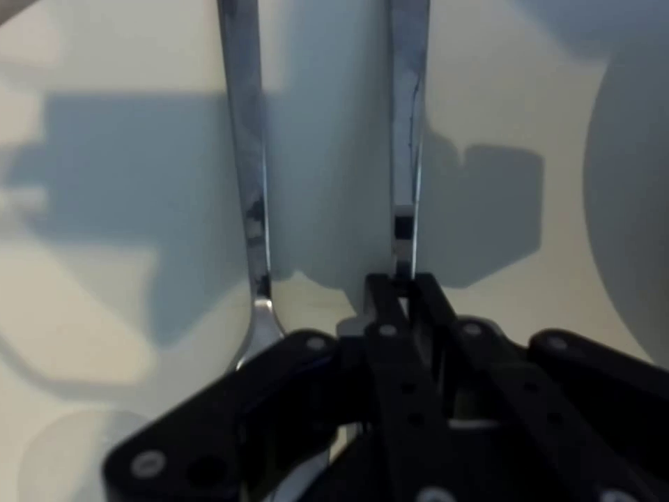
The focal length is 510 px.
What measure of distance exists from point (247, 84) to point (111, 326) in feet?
0.327

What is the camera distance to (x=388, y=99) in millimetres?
170

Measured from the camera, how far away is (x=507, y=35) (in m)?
0.168

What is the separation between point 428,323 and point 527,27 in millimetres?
101

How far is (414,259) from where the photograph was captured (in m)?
0.177

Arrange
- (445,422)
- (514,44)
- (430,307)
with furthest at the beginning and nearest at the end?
(514,44) → (430,307) → (445,422)

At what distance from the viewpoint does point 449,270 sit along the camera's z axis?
0.180 meters

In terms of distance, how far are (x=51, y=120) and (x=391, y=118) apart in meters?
0.116

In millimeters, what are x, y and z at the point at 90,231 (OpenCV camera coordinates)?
(-87, -7, 177)

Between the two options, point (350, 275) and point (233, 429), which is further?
point (350, 275)

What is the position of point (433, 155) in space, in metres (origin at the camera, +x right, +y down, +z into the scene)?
(0.033, -0.032, 0.174)

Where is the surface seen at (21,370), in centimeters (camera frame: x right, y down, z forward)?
(-11.7, 4.5, 18.5)

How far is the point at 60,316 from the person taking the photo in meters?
0.182

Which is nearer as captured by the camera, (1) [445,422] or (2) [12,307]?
(1) [445,422]

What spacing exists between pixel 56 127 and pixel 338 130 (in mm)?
97

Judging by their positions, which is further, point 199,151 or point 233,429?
point 199,151

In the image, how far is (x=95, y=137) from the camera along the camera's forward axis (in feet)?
0.565

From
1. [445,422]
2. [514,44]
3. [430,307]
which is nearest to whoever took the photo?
[445,422]

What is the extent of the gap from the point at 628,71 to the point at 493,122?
1.74 inches

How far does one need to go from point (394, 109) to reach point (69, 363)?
14.8 cm

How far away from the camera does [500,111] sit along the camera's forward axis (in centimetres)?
17.2

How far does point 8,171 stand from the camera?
0.570 feet

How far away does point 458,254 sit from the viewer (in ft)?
0.588
